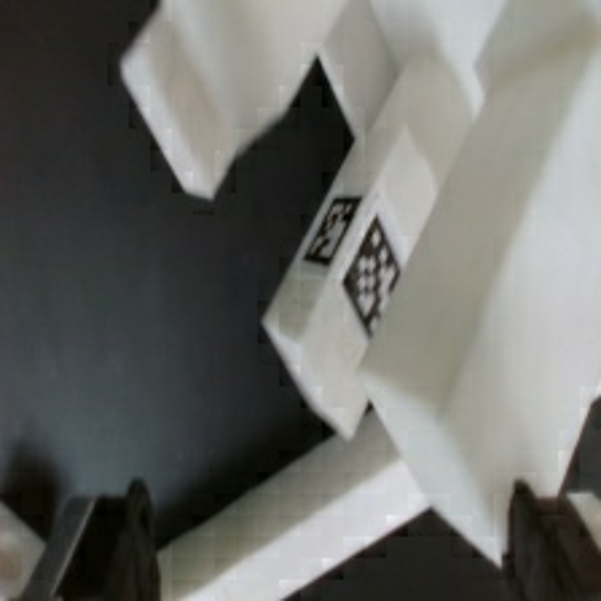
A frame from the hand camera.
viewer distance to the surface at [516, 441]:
10.2 cm.
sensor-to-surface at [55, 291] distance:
20.7 cm.
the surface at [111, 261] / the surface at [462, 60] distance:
16.4 cm.
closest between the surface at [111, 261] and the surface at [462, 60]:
The surface at [462, 60].
